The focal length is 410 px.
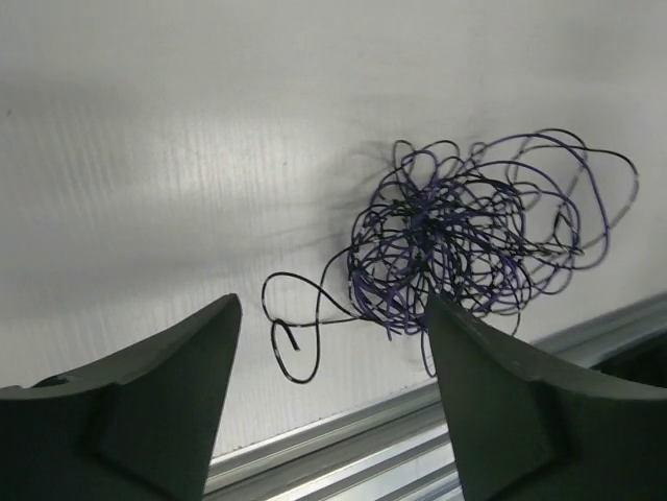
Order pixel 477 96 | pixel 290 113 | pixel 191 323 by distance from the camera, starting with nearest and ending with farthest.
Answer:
pixel 191 323 < pixel 290 113 < pixel 477 96

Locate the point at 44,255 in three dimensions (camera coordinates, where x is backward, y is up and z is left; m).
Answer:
(-0.172, 0.001, 0.124)

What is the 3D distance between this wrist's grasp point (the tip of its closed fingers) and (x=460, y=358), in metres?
0.053

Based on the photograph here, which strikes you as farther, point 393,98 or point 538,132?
point 538,132

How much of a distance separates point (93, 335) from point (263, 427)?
0.106m

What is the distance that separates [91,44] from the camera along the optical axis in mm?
166

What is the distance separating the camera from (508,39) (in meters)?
0.269

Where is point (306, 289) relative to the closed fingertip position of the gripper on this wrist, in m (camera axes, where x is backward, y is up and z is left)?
(-0.083, -0.001, 0.015)

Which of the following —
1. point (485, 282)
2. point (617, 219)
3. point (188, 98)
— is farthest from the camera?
point (617, 219)

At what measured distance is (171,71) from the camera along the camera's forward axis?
18.2 centimetres

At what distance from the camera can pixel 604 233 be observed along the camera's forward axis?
1.182ft

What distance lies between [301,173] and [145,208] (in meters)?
0.079

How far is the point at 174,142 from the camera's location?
0.187m

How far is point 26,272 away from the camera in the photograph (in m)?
0.170

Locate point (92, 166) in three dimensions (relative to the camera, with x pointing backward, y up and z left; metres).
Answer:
(-0.174, 0.039, 0.105)

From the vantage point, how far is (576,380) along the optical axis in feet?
0.238

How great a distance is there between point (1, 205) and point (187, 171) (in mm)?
73

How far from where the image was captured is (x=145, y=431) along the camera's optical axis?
78 mm

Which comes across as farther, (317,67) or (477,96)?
(477,96)

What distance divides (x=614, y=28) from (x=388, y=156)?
0.235 metres

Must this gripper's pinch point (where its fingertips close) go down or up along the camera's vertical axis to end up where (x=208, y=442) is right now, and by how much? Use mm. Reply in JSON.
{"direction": "down", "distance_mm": 36}

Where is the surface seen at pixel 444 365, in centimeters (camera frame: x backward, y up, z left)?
(-12.9, -3.4, -3.4)

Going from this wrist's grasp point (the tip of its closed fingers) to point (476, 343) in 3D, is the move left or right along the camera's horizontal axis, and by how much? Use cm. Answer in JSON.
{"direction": "right", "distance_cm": 3.6}

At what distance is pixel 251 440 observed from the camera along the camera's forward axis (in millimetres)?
234

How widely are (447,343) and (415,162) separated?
15.4 cm

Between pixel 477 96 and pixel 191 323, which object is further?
pixel 477 96
